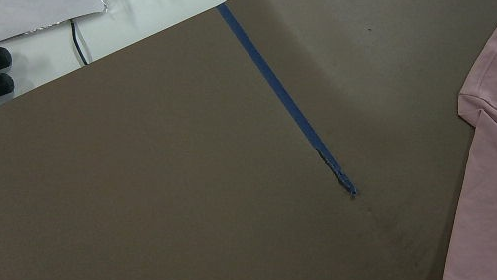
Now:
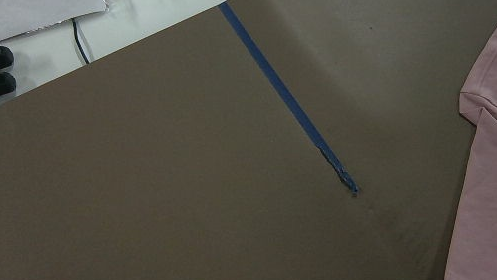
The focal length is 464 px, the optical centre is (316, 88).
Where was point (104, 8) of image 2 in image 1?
[102, 9]
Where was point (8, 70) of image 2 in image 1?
[6, 71]
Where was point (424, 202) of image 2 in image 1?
[423, 204]
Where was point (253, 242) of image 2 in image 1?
[252, 244]
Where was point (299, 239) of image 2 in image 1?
[298, 241]
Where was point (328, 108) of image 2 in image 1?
[327, 110]
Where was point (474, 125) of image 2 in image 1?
[473, 127]
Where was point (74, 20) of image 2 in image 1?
[72, 21]
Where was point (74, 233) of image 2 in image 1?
[71, 235]
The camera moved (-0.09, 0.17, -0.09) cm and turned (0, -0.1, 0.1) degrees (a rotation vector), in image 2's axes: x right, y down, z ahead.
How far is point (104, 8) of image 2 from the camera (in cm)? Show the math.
In image 1: (102, 9)
Lens distortion: small
Corrected for the turn = (102, 9) rotated by (0, 0.1, -0.1) degrees = (103, 9)
Shift in x = 103 - 104 = -1 px, too small to triangulate
Depth by eye ≈ 62.9 cm
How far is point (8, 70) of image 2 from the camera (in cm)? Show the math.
In image 1: (6, 71)
Lens distortion: small
Corrected for the turn = (6, 71) rotated by (0, 0.1, -0.1) degrees = (7, 72)
Shift in y = 72 - 70 = 2 px, too small to triangulate
Depth by eye ≈ 58.0 cm
